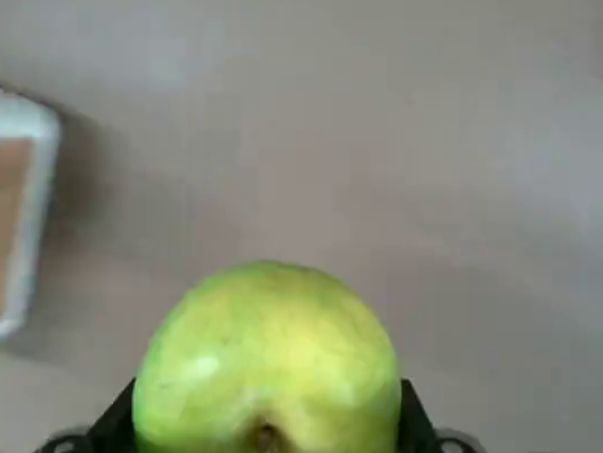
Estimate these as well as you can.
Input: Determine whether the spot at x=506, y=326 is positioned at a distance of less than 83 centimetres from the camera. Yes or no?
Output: yes
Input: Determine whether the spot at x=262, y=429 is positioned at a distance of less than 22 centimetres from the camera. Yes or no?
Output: yes
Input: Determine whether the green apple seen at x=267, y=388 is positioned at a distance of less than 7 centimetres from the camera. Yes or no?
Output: no
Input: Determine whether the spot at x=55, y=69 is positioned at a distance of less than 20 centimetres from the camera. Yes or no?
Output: no
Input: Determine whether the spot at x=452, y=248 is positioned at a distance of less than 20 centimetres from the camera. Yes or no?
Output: no
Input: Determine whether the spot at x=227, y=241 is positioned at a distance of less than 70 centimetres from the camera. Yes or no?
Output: yes
